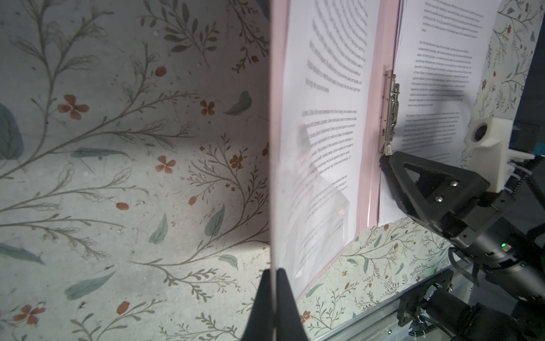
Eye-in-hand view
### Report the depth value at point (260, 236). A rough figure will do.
approximately 21cm

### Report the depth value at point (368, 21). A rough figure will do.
approximately 19cm

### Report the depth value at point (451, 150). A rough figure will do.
approximately 34cm

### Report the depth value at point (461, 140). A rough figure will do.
approximately 35cm

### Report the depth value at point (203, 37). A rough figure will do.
approximately 14cm

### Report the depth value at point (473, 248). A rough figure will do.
approximately 21cm

